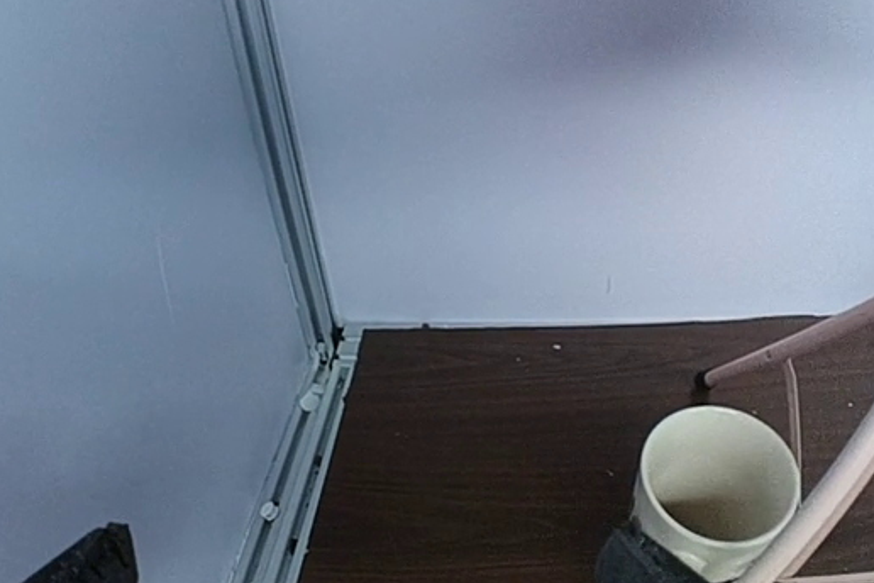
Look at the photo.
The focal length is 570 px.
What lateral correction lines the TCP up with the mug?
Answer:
Maybe 21.4 cm right.
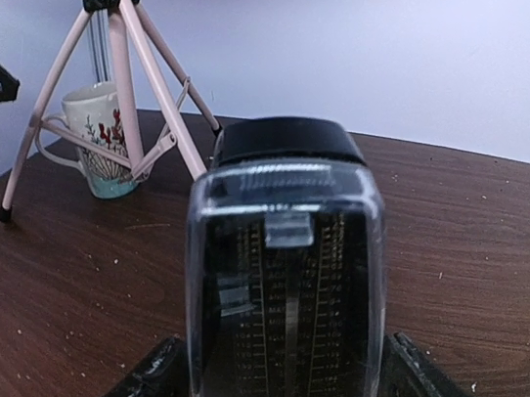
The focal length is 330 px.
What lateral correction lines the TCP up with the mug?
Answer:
Maybe 21.8 cm left.
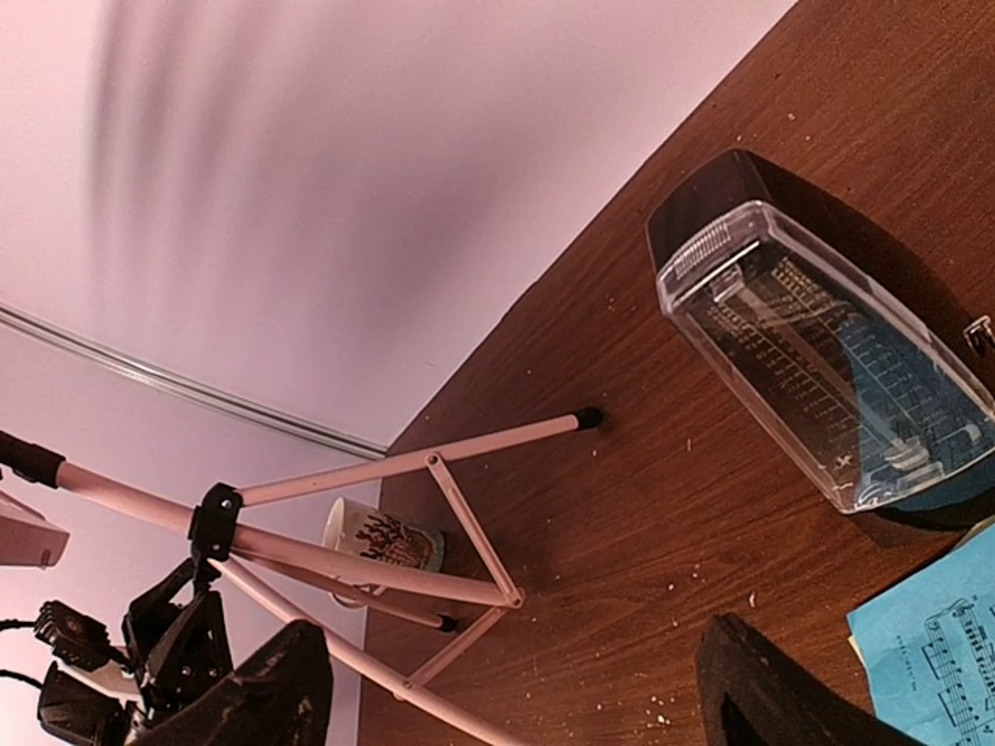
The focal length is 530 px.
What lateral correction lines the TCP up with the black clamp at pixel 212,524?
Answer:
Maybe 19.5 cm left.
